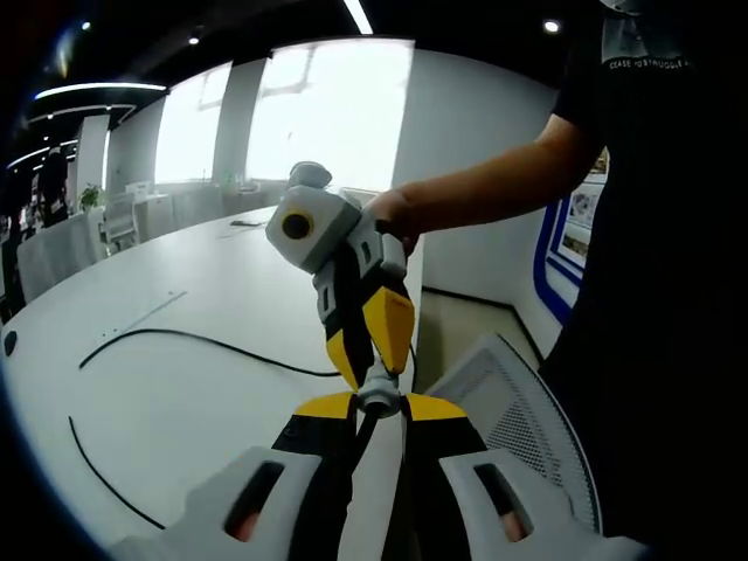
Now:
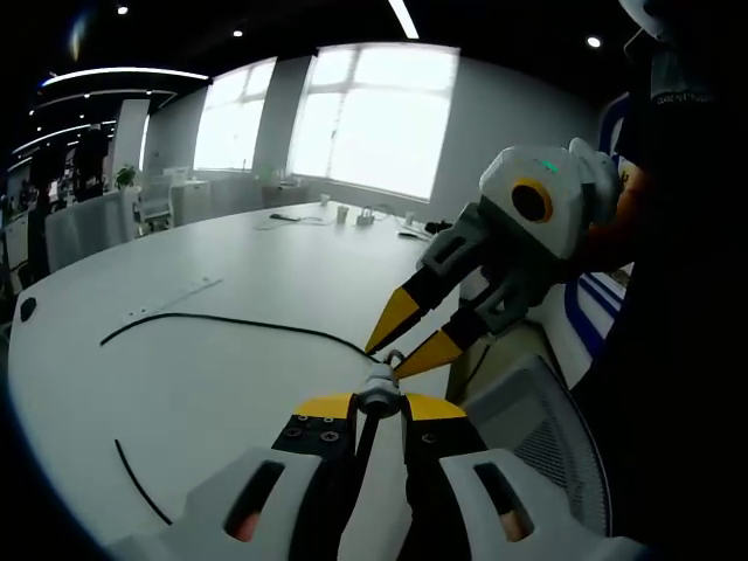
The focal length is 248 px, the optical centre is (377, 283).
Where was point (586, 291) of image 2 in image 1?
[553, 267]
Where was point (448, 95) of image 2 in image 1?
[404, 86]
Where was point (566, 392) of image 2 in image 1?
[533, 368]
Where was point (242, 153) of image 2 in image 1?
[201, 163]
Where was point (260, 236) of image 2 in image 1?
[222, 244]
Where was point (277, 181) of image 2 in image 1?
[237, 188]
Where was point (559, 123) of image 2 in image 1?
[518, 106]
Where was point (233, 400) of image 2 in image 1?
[205, 409]
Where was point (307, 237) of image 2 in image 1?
[268, 241]
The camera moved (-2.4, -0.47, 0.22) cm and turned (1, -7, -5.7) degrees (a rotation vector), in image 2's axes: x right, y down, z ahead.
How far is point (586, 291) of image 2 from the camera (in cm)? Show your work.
Same point in image 1: (553, 267)
Lens distortion: too large to triangulate
Depth ≈ 147.0 cm
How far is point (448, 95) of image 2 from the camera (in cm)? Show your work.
Same point in image 1: (404, 86)
Lens distortion: too large to triangulate
Depth ≈ 187.2 cm
